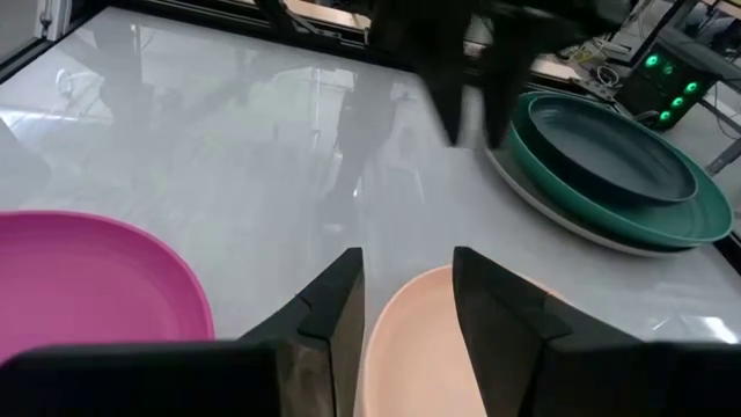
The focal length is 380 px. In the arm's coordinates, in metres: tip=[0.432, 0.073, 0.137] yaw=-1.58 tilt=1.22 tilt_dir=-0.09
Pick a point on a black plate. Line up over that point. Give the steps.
Black plate: at (600, 151)
Spot straight below the gripper: below the picture
Offset right in the picture ≈ 0.289 m
Offset up in the picture ≈ 0.304 m
Picture right, in the arm's axes = (cos(yaw), sin(yaw)) = (cos(-1.58), sin(-1.58)) = (-0.009, -1.000)
Picture up, in the arm's axes = (-sin(yaw), cos(yaw)) = (1.000, -0.009)
Move = offset right × picture right + offset up × picture up = 0.289 × (-0.009, -1.000) + 0.304 × (1.000, -0.009) = (0.301, -0.292) m
Goal = tip + move = (0.432, 0.073) + (0.301, -0.292) = (0.733, -0.219) m
Length of the move = √(0.301² + (-0.292)²) = 0.419 m
Lined up before the move (within 0.02 m)? 0.419 ≥ 0.02, so no
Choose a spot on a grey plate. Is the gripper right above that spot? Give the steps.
Grey plate: at (507, 168)
Spot straight below the gripper: below the picture
Offset right in the picture ≈ 0.159 m
Offset up in the picture ≈ 0.245 m
Picture right, in the arm's axes = (cos(yaw), sin(yaw)) = (cos(-1.58), sin(-1.58)) = (-0.009, -1.000)
Picture up, in the arm's axes = (-sin(yaw), cos(yaw)) = (1.000, -0.009)
Move = offset right × picture right + offset up × picture up = 0.159 × (-0.009, -1.000) + 0.245 × (1.000, -0.009) = (0.244, -0.161) m
Goal = tip + move = (0.432, 0.073) + (0.244, -0.161) = (0.676, -0.088) m
Length of the move = √(0.244² + (-0.161)²) = 0.292 m
Lined up (within 0.02 m)? 0.292 ≥ 0.02, so no
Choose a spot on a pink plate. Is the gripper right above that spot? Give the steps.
Pink plate: at (98, 287)
Spot straight below the gripper: below the picture
Offset right in the picture ≈ -0.145 m
Offset up in the picture ≈ 0.065 m
Picture right, in the arm's axes = (cos(yaw), sin(yaw)) = (cos(-1.58), sin(-1.58)) = (-0.009, -1.000)
Picture up, in the arm's axes = (-sin(yaw), cos(yaw)) = (1.000, -0.009)
Move = offset right × picture right + offset up × picture up = -0.145 × (-0.009, -1.000) + 0.065 × (1.000, -0.009) = (0.066, 0.144) m
Goal = tip + move = (0.432, 0.073) + (0.066, 0.144) = (0.498, 0.217) m
Length of the move = √(0.066² + 0.144²) = 0.158 m
Lined up (within 0.02 m)? 0.158 ≥ 0.02, so no
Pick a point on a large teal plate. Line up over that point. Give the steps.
Large teal plate: at (686, 225)
Spot straight below the gripper: below the picture
Offset right in the picture ≈ 0.336 m
Offset up in the picture ≈ 0.198 m
Picture right, in the arm's axes = (cos(yaw), sin(yaw)) = (cos(-1.58), sin(-1.58)) = (-0.009, -1.000)
Picture up, in the arm's axes = (-sin(yaw), cos(yaw)) = (1.000, -0.009)
Move = offset right × picture right + offset up × picture up = 0.336 × (-0.009, -1.000) + 0.198 × (1.000, -0.009) = (0.195, -0.338) m
Goal = tip + move = (0.432, 0.073) + (0.195, -0.338) = (0.627, -0.265) m
Length of the move = √(0.195² + (-0.338)²) = 0.390 m
Lined up before the move (within 0.02 m)? 0.390 ≥ 0.02, so no
